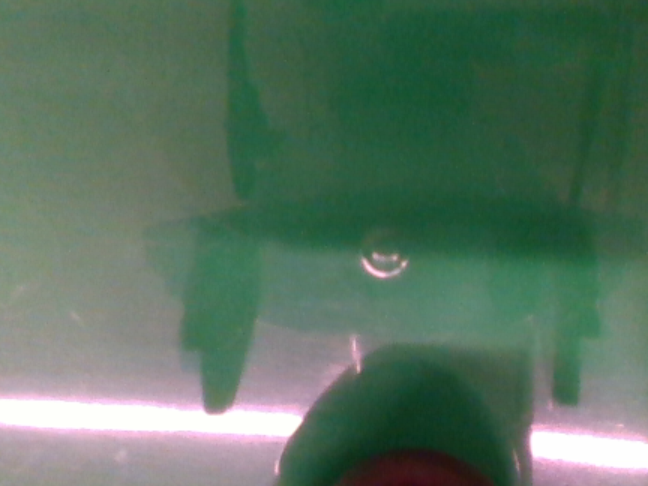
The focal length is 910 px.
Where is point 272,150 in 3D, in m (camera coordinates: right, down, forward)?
(-0.010, -0.017, 0.170)

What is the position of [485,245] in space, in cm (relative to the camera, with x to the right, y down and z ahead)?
(3.0, 0.0, 17.1)

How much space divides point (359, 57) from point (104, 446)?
0.092m

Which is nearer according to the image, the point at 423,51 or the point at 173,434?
the point at 423,51

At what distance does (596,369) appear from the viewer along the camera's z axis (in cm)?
17.5

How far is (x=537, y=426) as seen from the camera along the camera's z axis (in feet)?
0.587

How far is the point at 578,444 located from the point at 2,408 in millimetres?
114

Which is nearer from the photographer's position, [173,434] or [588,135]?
[588,135]

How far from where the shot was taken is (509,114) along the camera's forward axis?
164 millimetres

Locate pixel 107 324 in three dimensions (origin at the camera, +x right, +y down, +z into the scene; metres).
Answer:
(-0.042, 0.016, 0.181)

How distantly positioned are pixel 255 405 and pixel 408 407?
30 mm

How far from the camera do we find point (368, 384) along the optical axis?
17.9 centimetres

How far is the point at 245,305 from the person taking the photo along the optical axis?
0.177 meters

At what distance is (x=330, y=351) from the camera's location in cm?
17.8

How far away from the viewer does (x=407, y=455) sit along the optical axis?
0.172 m

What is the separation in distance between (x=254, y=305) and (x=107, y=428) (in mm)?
39

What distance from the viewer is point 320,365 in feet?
0.588

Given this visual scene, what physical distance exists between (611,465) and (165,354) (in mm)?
90

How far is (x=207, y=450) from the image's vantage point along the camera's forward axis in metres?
0.186
